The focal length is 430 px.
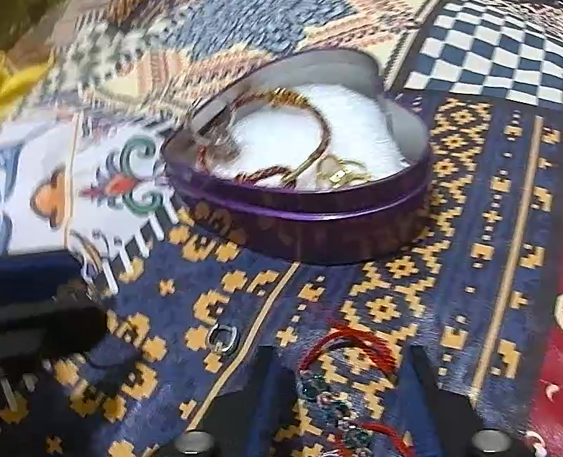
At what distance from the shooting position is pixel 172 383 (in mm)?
130

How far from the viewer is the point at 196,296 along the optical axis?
15.3 centimetres

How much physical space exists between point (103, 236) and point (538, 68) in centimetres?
24.2

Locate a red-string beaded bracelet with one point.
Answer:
(349, 422)

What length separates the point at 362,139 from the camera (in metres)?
0.166

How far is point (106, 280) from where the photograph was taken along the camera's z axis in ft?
0.532

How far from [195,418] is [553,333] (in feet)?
0.369

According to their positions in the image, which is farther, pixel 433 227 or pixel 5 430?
pixel 433 227

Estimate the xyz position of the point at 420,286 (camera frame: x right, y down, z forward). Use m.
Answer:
(0.045, 0.019, 0.135)

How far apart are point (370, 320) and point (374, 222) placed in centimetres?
3.1

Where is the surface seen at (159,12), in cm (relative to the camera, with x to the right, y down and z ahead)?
(-15.0, -25.5, 45.4)

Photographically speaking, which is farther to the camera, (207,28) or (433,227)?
(207,28)

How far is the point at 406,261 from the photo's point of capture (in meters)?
0.144

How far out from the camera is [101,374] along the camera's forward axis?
13.5cm

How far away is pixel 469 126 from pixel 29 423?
21.6 cm

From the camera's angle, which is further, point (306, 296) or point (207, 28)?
point (207, 28)

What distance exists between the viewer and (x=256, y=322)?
0.459 feet

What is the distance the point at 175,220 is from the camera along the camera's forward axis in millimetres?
182
